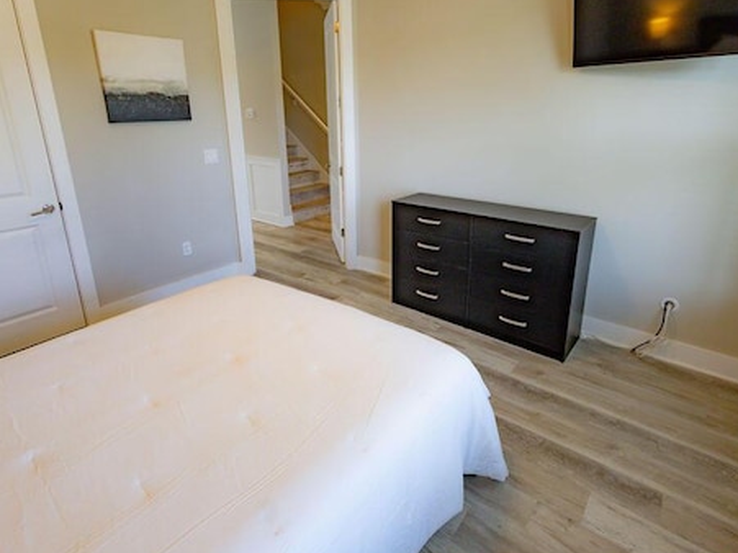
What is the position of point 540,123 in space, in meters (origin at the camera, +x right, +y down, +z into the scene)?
(1.04, -0.94, 2.57)

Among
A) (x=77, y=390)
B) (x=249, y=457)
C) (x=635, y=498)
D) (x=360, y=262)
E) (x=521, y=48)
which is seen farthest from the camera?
(x=360, y=262)

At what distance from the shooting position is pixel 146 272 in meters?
3.11

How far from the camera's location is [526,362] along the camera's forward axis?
2.51 metres

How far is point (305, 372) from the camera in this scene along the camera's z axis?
4.50ft

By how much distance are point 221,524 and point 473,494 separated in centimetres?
111

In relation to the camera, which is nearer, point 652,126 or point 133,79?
point 652,126

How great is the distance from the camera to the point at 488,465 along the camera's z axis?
5.45 ft

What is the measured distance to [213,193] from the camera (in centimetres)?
338

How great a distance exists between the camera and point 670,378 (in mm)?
2367

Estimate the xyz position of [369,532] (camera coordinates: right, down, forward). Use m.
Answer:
(0.00, 0.59, 1.04)

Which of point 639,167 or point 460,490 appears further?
point 639,167

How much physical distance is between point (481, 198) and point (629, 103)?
1.01m

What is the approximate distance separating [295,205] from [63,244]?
10.4 ft

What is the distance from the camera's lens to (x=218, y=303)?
6.03 feet

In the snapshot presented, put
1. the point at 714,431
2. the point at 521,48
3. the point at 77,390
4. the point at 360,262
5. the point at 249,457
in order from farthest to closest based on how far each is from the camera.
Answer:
the point at 360,262 → the point at 521,48 → the point at 714,431 → the point at 77,390 → the point at 249,457

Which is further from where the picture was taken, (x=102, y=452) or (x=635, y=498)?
(x=635, y=498)

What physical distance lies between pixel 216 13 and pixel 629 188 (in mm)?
3028

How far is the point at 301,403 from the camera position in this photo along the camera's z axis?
123 centimetres

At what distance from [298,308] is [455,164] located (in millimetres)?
1806

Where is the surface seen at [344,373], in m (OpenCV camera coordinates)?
(-0.08, 0.30, 1.35)

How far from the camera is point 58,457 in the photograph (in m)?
1.04

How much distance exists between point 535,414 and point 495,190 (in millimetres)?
1472
